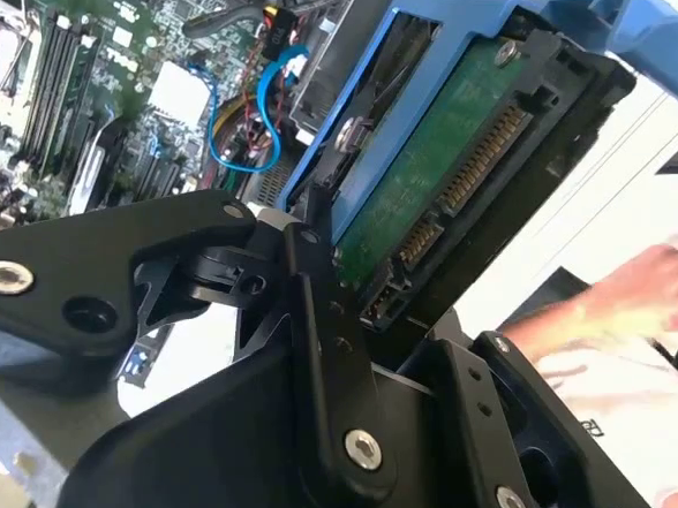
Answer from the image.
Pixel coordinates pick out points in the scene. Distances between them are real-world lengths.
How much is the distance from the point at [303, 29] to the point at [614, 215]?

~390 mm

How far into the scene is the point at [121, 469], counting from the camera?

~54 mm

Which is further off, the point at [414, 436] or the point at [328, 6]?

the point at [328, 6]

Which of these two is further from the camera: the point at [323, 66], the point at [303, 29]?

the point at [303, 29]

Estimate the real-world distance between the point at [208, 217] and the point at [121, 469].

~58 mm

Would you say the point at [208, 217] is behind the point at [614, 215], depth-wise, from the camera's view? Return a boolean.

false

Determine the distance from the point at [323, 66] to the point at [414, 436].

~235 mm

